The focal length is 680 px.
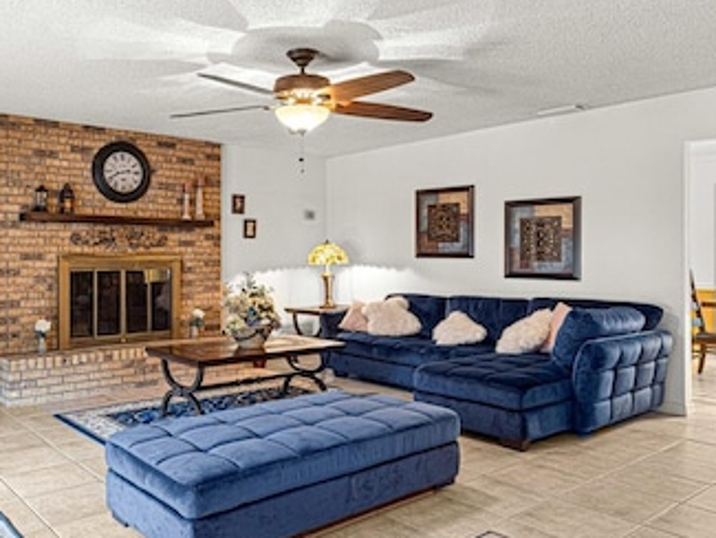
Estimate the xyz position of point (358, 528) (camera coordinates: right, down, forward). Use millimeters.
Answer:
(-15, 1190, 3173)

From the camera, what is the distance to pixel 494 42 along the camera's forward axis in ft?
13.1

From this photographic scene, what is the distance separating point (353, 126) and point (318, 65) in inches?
87.9

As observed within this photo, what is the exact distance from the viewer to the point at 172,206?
6.88 m

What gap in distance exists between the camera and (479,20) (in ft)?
11.8

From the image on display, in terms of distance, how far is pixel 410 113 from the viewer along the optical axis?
4.53 metres

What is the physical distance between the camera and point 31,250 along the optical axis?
5844 millimetres

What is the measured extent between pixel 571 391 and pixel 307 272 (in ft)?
13.6

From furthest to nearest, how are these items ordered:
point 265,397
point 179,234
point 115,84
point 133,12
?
point 179,234 > point 265,397 > point 115,84 > point 133,12

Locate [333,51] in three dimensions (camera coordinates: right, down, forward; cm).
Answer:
(-16, -129, 397)

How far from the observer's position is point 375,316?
22.3ft

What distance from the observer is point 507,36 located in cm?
387

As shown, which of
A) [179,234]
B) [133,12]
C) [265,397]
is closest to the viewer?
[133,12]

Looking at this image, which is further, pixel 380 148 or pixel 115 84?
pixel 380 148

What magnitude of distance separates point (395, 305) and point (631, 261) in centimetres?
221

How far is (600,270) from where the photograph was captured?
605 cm

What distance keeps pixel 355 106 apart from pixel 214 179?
3.46 meters

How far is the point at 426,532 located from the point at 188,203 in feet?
15.7

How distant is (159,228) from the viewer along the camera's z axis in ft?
22.1

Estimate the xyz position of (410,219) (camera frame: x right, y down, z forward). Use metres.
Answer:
(0.56, -0.56, 7.63)

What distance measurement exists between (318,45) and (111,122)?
118 inches

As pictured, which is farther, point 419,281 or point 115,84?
point 419,281

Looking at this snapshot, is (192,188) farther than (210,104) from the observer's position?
Yes
